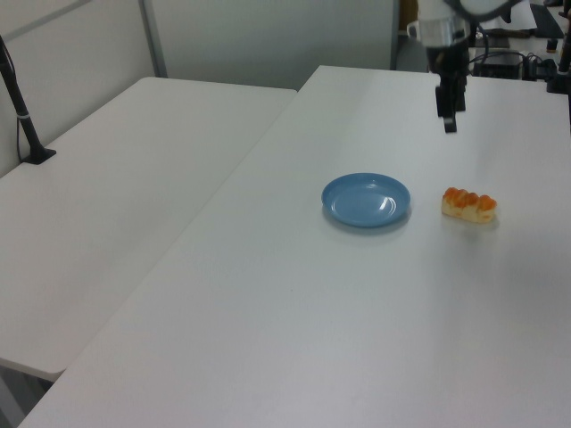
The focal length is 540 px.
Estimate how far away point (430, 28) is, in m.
0.970
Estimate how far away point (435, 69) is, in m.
1.017
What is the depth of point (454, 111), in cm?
102.9
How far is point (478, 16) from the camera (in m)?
0.849
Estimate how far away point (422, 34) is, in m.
0.994
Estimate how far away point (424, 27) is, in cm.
97.9
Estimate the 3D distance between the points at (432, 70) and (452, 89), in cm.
5.2
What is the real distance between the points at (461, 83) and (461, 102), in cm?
5.8
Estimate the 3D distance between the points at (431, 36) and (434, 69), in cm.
6.7
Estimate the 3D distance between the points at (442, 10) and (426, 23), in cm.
3.6
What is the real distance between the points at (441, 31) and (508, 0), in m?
0.153
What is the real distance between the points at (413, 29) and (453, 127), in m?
0.202
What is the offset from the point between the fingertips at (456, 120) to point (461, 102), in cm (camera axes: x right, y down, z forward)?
1.6, -4.1, 1.7
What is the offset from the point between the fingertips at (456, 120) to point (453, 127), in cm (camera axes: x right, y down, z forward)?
-2.1, 2.2, -4.9
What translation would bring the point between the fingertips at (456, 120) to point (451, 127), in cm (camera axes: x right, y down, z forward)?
-2.4, 2.1, -5.0
